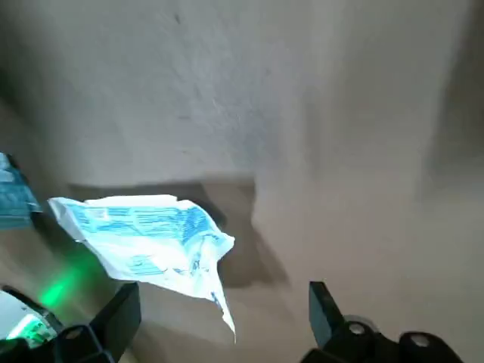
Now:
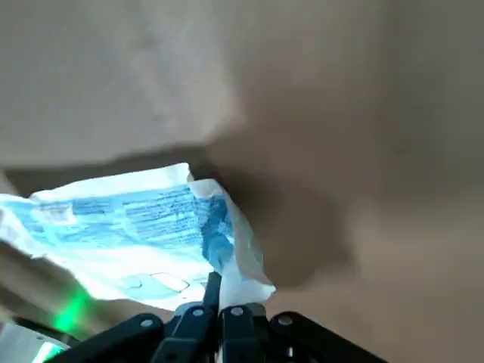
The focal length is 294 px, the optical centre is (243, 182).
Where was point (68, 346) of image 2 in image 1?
[49, 323]
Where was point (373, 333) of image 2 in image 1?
[296, 324]
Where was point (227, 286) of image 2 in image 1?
[203, 253]
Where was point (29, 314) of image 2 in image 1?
[25, 285]
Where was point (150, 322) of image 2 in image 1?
on the gripper
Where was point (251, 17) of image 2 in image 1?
[240, 122]
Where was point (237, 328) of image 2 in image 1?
on the gripper
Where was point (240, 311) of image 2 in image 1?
on the gripper
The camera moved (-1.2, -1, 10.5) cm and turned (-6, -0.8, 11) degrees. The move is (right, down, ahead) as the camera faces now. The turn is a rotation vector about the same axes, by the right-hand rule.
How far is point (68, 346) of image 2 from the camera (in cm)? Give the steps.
In image 1: (49, 323)
Lens distortion: small
Corrected for the turn = (49, 323) rotated by (6, 0.8, -11) degrees = (90, 317)
Shift in y = 317 - 346 = -29 px
Pixels from centre = 317 - 182 = 135 px
Depth = (focal length · move down - pixels from centre · move ahead) / shift = (294 · (-1) - 135 · 10.5) / (-29) = (-294 - 1417.5) / (-29) = -1711.5 / (-29) = 59.0 cm
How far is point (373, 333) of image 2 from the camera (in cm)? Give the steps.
In image 1: (296, 324)
Lens distortion: small
Corrected for the turn = (296, 324) rotated by (6, 0.8, -11) degrees = (320, 276)
Shift in y = 276 - 333 = -57 px
Pixels from centre = 276 - 182 = 94 px
Depth = (focal length · move down - pixels from centre · move ahead) / shift = (294 · (-1) - 94 · 10.5) / (-57) = (-294 - 987) / (-57) = -1281 / (-57) = 22.5 cm
